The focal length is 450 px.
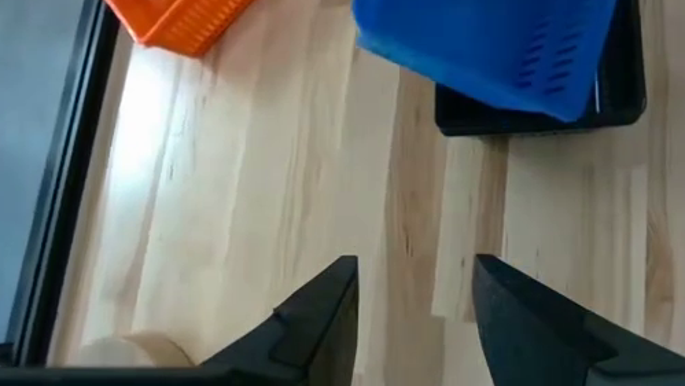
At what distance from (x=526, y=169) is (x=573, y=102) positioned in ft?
0.348

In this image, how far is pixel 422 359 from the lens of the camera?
303 mm

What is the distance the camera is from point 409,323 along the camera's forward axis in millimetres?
311

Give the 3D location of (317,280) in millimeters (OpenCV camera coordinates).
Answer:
(-5, 17, 88)

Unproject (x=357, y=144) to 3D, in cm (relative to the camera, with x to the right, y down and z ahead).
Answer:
(1.3, -3.8, 35.6)

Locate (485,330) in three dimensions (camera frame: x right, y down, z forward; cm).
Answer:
(3.1, 3.0, 9.4)

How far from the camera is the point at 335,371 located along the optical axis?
0.073m

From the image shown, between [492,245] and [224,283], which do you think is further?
[224,283]

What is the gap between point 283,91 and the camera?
0.395 metres

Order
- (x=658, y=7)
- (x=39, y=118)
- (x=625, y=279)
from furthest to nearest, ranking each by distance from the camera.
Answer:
(x=39, y=118) > (x=658, y=7) > (x=625, y=279)

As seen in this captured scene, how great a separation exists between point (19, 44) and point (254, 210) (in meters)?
2.290

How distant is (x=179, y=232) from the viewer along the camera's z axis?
16.04 inches

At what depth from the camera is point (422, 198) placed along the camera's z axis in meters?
0.327

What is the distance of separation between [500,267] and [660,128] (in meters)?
0.254

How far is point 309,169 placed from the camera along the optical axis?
1.210 feet

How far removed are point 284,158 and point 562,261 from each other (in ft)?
0.752

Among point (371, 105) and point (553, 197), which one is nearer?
point (553, 197)

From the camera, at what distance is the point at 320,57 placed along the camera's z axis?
0.387m

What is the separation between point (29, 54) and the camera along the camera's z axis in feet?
6.756

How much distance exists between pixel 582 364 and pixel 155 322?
401 mm

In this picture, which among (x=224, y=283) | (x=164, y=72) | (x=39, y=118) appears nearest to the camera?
(x=224, y=283)

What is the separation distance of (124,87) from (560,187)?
426 mm

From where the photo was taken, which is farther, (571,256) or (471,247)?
(471,247)
